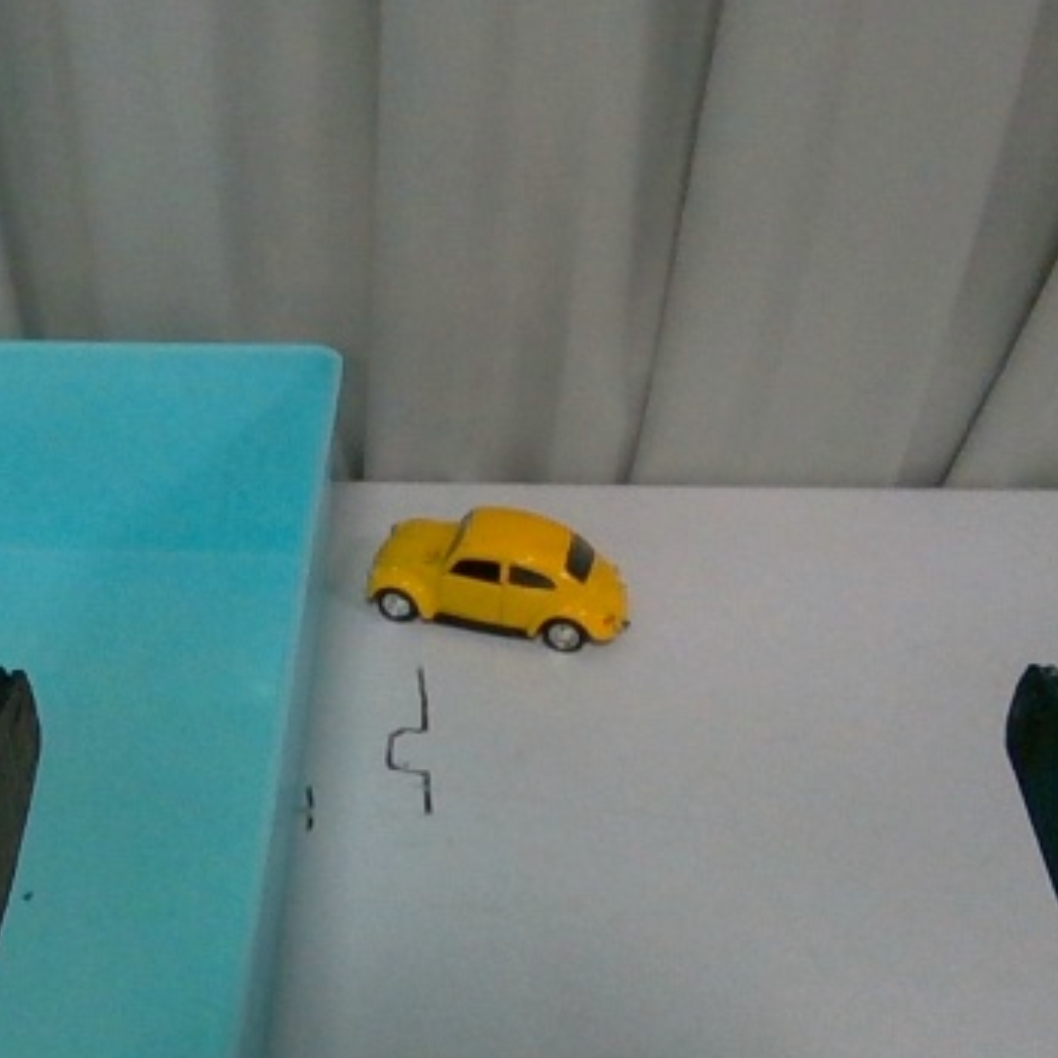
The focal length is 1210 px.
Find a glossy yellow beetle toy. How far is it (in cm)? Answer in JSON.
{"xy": [507, 571], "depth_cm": 47.2}
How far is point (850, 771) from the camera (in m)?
0.439
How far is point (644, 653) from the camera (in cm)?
48.9
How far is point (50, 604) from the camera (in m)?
0.506
